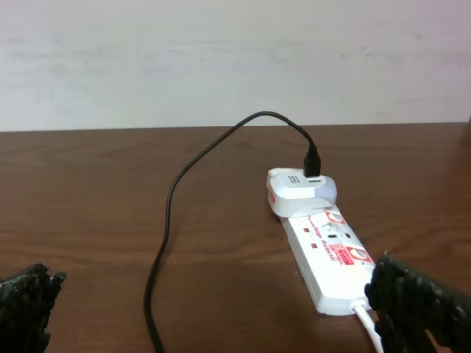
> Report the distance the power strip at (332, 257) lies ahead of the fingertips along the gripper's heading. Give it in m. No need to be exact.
0.17
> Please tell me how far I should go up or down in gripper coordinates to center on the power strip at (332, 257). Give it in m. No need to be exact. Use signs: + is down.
0.12
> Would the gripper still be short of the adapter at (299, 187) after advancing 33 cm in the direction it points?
No.
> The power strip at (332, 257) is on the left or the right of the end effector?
right
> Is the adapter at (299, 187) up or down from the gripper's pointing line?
down
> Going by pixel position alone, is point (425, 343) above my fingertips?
No.
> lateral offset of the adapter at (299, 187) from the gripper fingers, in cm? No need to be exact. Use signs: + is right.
10
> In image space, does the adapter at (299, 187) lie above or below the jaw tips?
Above.
